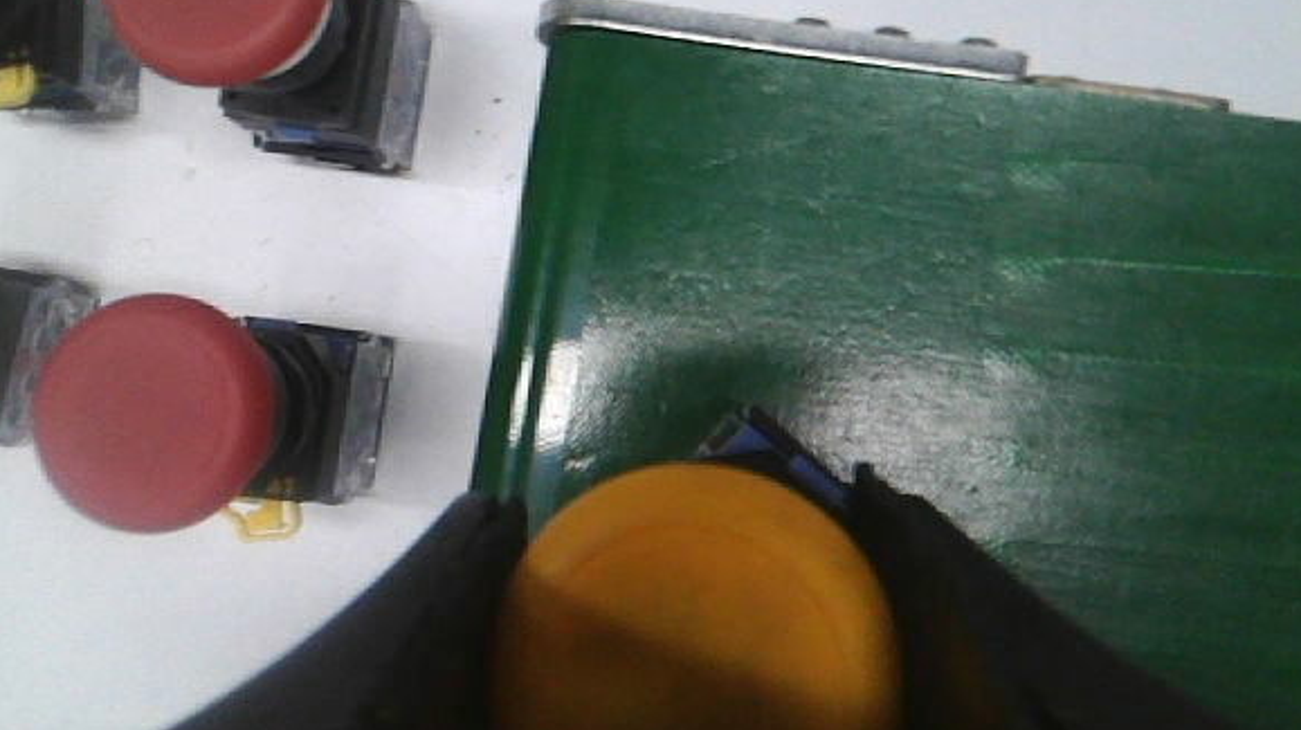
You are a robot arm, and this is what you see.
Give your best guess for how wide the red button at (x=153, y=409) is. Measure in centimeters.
3.8 cm
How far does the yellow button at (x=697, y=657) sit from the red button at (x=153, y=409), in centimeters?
11.3 cm
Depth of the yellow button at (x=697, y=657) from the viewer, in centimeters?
10.0 cm
